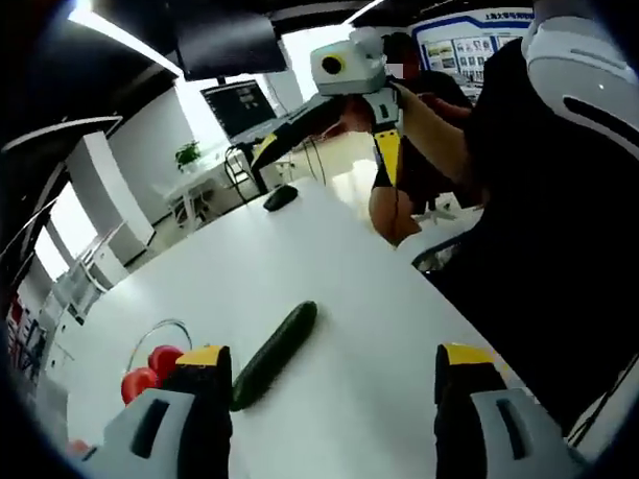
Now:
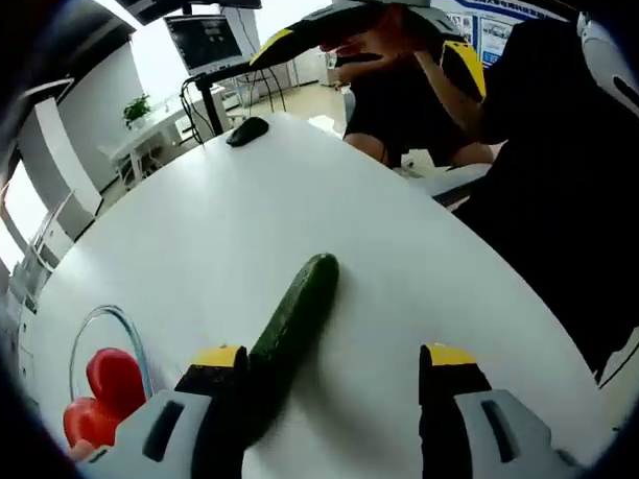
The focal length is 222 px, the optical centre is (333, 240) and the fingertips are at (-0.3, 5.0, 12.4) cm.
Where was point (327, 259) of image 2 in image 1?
[310, 305]
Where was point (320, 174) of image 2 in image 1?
[327, 239]
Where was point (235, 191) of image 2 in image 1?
[267, 249]
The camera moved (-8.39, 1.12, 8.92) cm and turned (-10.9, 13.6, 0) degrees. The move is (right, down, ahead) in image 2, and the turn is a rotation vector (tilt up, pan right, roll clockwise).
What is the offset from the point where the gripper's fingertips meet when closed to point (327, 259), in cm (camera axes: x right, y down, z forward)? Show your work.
In image 1: (310, 305)
Lens distortion: small
Without the rotation = (310, 305) rotated by (10.9, -13.6, 0) degrees = (256, 263)
Disparity in x = 256 - 327 = -71 px
Pixels from centre = 256 - 333 = -77 px
Depth = (focal length · move right - pixels from centre · move ahead) / disparity = (222 · (-8.39) - (-77) · 8.92) / (-71) = (-1862.58 - (-686.84)) / (-71) = -1175.74 / (-71) = 16.6 cm
Right of the camera = (x - centre x) · depth / focal length = (327 - 333) · 16.6 / 222 = -0.4 cm
Down from the camera = (y - centre y) · depth / focal length = (259 - 240) · 16.6 / 222 = 1.4 cm
Offset = (right, down, depth) - fingertips = (-0.4, 1.4, 16.6) - (-0.3, 5.0, 12.4) = (-0.1, -3.6, 4.2) cm
Would the fingertips close on that exact spot? no
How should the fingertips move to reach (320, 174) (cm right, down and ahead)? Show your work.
In image 1: (327, 239)
Lens distortion: small
Without the rotation = (327, 239) rotated by (10.9, -13.6, 0) degrees = (272, 195)
Disparity in x = 272 - 320 = -48 px
Pixels from centre = 272 - 333 = -61 px
Depth = (focal length · move right - pixels from centre · move ahead) / disparity = (222 · (-8.39) - (-61) · 8.92) / (-48) = (-1862.58 - (-544.12)) / (-48) = -1318.46 / (-48) = 27.5 cm
Right of the camera ≈ -1.7 cm
Down from the camera ≈ -8.4 cm
Offset = (right, down, depth) - fingertips = (-1.7, -8.4, 27.5) - (-0.3, 5.0, 12.4) = (-1.4, -13.4, 15.1) cm
Would the fingertips close on that exact spot? no
